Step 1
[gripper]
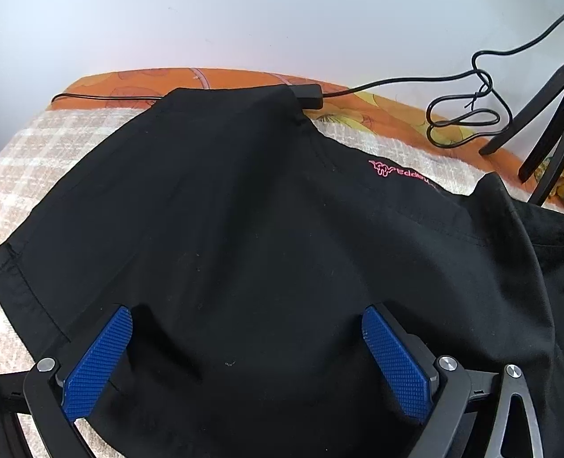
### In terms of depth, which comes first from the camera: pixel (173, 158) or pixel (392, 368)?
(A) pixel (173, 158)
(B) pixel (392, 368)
(B)

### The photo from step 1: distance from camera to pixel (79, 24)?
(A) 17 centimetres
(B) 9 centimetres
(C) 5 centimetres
(A)

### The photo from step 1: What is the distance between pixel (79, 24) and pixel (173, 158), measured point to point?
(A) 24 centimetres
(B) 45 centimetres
(A)

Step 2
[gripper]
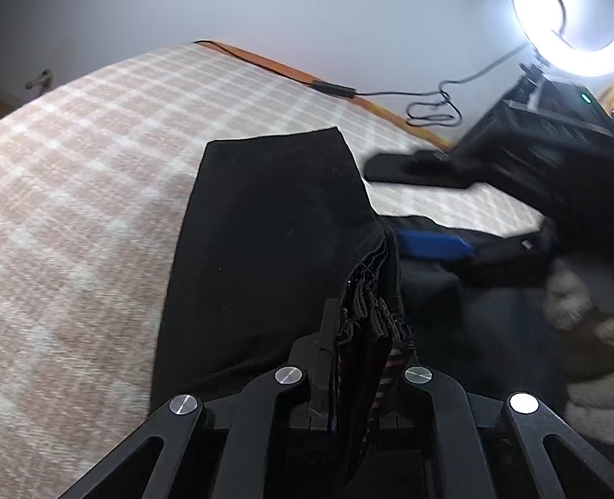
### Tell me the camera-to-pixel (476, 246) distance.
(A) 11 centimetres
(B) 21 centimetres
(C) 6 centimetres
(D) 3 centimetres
(B)

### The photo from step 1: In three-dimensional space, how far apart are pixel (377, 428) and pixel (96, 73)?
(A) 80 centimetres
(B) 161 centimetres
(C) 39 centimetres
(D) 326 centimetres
(C)

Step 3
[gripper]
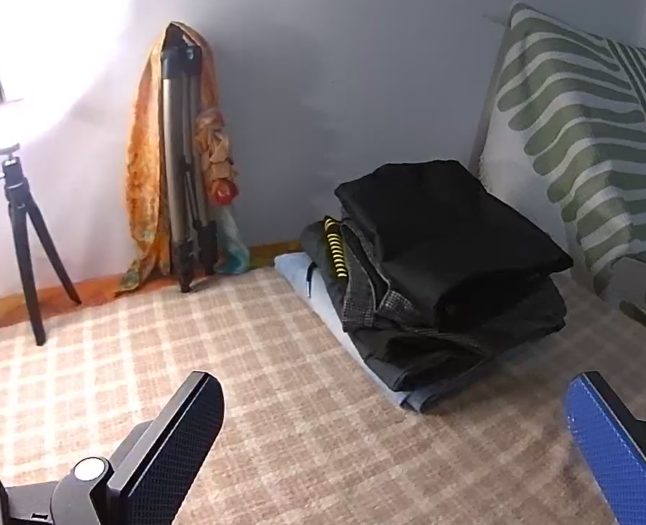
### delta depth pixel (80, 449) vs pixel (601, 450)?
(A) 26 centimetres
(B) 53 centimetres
(A)

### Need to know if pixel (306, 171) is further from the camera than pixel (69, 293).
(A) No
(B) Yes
(B)

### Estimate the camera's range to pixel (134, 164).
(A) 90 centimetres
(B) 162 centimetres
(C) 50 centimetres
(C)

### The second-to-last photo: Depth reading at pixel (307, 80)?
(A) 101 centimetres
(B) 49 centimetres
(B)

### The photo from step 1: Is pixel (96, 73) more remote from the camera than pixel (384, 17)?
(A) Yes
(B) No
(A)

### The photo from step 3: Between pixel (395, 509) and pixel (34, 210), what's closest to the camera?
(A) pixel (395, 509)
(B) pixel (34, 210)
(A)

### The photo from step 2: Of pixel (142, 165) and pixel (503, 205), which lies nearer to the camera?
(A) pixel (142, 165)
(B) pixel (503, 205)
(A)

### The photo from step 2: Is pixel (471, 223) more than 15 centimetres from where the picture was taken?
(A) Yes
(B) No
(A)

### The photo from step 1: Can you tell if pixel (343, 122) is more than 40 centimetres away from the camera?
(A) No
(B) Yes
(A)

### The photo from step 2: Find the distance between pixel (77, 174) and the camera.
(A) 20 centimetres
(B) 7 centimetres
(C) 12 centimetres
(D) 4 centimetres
(A)

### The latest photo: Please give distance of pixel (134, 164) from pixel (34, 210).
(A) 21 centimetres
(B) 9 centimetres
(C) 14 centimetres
(C)

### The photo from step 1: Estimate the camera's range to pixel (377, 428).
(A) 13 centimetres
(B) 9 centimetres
(B)

